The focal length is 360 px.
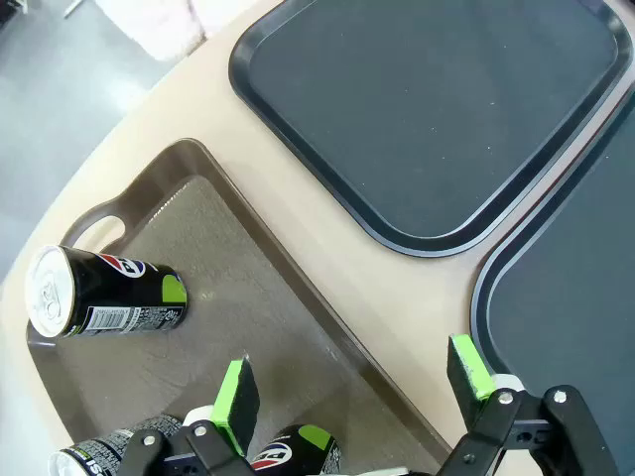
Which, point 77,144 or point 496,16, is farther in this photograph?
point 77,144

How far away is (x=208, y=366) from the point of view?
0.837 feet

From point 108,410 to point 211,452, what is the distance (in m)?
0.27

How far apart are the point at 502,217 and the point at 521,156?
5.1 centimetres

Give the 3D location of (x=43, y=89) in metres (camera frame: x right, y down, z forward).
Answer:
(-1.323, -0.783, 1.178)

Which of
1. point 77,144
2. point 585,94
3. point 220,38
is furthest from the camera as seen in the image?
point 77,144

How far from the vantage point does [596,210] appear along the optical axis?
215mm

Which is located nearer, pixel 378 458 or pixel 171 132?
pixel 378 458

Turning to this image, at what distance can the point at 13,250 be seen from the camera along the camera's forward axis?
112.0 centimetres

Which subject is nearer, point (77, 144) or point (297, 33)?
point (297, 33)

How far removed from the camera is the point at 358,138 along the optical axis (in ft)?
0.83

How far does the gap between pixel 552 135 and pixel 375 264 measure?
0.17 m

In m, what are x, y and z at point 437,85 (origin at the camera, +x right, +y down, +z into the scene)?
(0.087, -0.131, 0.246)

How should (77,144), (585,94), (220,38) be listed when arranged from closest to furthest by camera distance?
(585,94) < (220,38) < (77,144)

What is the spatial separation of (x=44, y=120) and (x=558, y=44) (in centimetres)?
176.2

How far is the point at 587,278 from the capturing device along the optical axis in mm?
213

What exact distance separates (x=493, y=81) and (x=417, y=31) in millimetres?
77

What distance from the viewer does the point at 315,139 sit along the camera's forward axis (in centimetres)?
25.8

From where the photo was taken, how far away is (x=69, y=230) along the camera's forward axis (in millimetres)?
263

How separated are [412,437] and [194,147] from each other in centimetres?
26.7

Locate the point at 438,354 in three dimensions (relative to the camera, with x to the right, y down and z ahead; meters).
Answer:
(0.077, 0.067, 0.230)

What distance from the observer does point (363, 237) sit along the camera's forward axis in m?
0.25

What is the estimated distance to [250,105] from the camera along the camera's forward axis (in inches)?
10.46
